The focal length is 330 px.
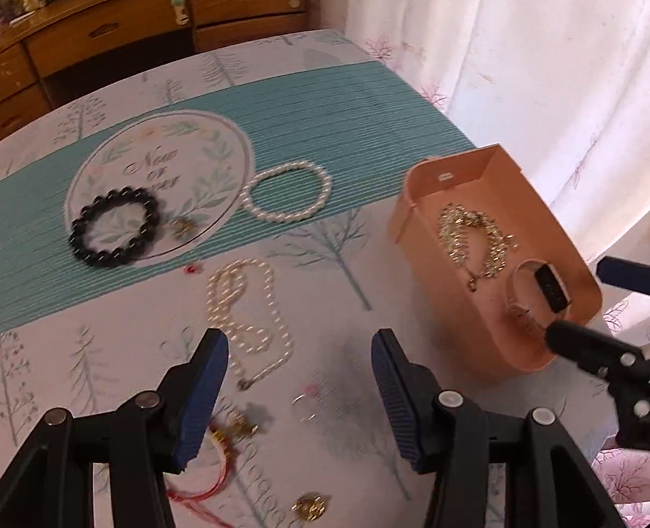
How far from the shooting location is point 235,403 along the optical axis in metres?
0.196

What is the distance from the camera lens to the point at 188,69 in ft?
1.239

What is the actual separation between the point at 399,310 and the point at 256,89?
303mm

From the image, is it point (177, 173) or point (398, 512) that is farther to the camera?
point (177, 173)

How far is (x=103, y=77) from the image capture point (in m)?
0.693

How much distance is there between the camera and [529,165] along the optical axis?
0.406 meters

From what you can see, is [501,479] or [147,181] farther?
[147,181]

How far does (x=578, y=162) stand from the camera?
30.7 cm

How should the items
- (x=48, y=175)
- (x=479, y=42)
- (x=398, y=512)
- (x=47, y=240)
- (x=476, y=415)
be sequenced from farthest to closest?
(x=479, y=42) > (x=48, y=175) > (x=47, y=240) > (x=398, y=512) > (x=476, y=415)

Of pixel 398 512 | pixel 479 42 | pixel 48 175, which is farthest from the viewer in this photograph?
pixel 479 42

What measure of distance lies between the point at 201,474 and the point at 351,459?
96mm

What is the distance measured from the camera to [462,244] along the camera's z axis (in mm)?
255

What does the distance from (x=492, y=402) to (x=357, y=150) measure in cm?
25.6

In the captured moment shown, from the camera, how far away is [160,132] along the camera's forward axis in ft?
1.020

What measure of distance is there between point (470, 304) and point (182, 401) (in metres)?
0.175

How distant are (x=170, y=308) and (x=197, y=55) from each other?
396 mm

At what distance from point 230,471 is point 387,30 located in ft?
2.474

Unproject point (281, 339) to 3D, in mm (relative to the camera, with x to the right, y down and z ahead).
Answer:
(-29, 51, 219)

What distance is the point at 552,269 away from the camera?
233mm

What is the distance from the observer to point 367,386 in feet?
0.684

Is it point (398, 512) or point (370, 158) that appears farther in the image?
point (370, 158)

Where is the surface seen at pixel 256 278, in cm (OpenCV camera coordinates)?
(-5.0, 1.1, 24.0)

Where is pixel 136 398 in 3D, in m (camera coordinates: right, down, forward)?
(-0.049, 0.037, 0.073)
